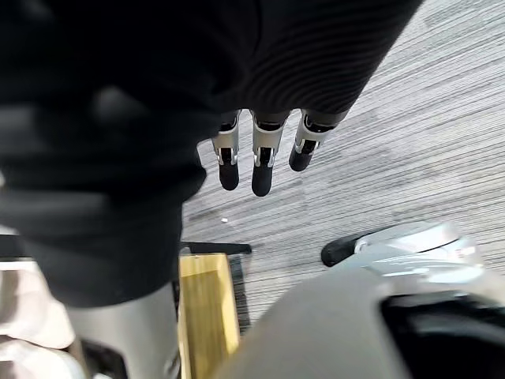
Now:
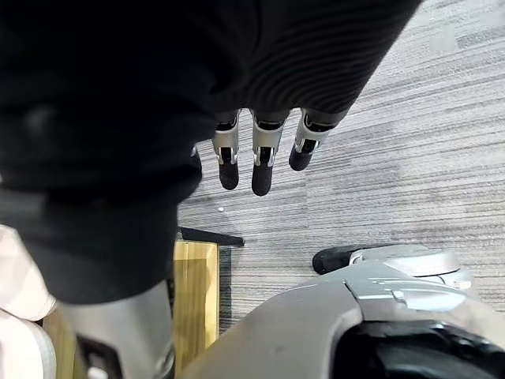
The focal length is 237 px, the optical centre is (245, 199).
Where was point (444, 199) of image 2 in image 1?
[438, 173]
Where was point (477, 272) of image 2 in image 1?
[483, 239]
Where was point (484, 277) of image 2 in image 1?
[492, 242]
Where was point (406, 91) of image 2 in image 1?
[384, 78]
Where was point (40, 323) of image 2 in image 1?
[67, 349]
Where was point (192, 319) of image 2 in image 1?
[211, 332]
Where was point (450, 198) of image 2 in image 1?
[443, 171]
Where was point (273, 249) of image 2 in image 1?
[281, 250]
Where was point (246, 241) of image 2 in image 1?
[253, 246]
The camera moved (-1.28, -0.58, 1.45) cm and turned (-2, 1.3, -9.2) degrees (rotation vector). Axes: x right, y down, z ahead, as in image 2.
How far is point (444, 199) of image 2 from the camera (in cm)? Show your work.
Match in image 1: (438, 173)
Lens distortion: small
Without the rotation = (438, 173) rotated by (2, -1.3, 9.2) degrees = (432, 196)
Parallax in x = 432 - 444 = -12 px
Pixels from centre = 432 - 245 = 187 px
Depth = (focal length * move right - pixels from centre * move ahead) / parallax = (237 * (-1.28) - 187 * 1.45) / (-12) = (-303.36 - 271.15) / (-12) = -574.51 / (-12) = 47.9 cm
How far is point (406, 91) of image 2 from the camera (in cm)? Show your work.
Match in image 1: (384, 78)
Lens distortion: small
Without the rotation = (384, 78) rotated by (2, -1.3, 9.2) degrees = (397, 93)
Parallax in x = 397 - 406 = -9 px, too small to triangulate
Depth: about 53.9 cm
